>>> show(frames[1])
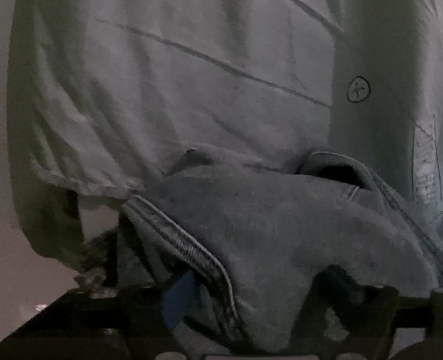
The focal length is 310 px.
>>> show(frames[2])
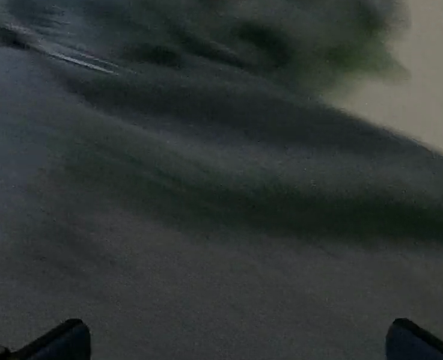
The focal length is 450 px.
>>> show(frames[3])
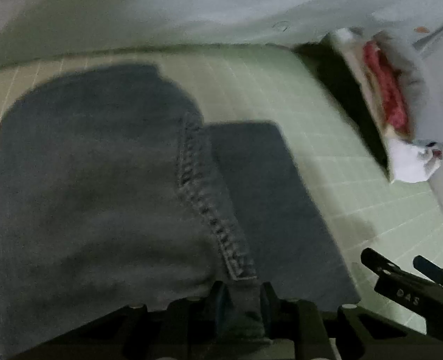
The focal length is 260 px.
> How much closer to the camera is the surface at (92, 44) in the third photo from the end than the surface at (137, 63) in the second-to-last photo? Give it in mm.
74
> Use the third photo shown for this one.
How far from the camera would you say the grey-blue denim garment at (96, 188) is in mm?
161
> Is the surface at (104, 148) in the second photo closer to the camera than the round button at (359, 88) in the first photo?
Yes
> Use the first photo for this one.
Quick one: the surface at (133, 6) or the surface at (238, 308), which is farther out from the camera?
surface at (133, 6)
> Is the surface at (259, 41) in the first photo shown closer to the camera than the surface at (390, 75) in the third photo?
Yes
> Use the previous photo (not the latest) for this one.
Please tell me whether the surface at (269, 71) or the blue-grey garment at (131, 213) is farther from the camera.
surface at (269, 71)
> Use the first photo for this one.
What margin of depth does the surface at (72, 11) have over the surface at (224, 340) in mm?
33
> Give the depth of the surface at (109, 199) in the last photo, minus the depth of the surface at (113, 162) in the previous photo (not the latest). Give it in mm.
-54
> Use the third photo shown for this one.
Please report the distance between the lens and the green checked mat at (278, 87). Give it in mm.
466
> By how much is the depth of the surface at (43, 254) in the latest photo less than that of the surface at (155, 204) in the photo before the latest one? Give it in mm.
77
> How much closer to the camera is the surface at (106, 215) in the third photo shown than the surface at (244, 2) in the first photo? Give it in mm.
29
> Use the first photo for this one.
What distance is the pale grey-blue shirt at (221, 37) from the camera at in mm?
194
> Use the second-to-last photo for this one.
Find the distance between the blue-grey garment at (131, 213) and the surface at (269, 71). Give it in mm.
115
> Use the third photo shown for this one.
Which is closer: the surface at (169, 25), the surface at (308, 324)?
surface at (308, 324)
